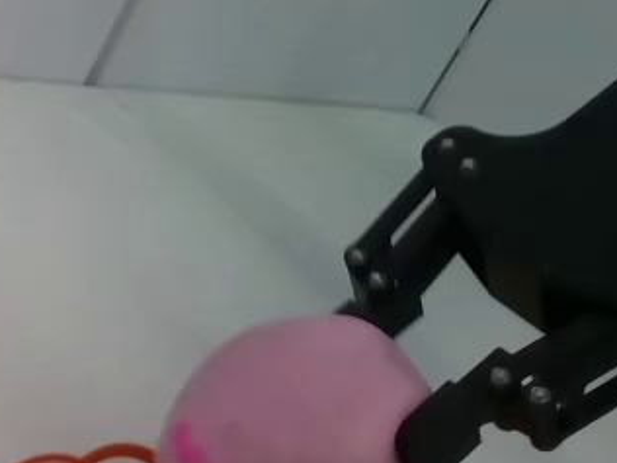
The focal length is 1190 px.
> Which one is closer up, the spot at <422, 90> or the peach @ <284, 462>?
the peach @ <284, 462>
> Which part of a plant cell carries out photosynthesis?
The chloroplast
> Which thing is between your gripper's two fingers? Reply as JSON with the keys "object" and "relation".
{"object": "rounded pink object", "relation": "between the gripper's fingers"}
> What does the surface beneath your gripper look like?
It is a plain, smooth, whitish surface.
> Compare the depth of the spot at <465, 321> and the spot at <610, 40>; which is closer to the camera?
the spot at <465, 321>
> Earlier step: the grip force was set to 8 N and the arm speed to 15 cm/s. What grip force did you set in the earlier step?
The grip force was set to 8 N.
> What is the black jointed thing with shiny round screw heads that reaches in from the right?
It is your own gripper, with its linked fingers.
